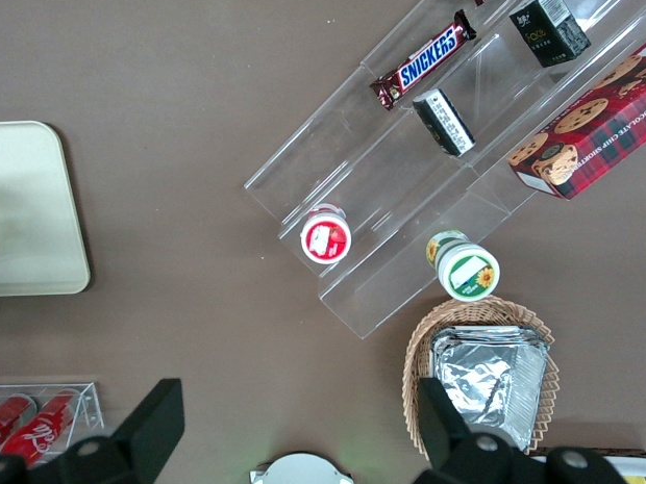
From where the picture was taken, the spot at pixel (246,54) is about fifty-three centimetres away.
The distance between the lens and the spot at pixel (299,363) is sixty-five centimetres.
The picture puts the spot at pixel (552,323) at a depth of sixty-three centimetres.
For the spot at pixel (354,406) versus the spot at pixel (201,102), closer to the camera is the spot at pixel (201,102).
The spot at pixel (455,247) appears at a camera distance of thirty-nine centimetres.
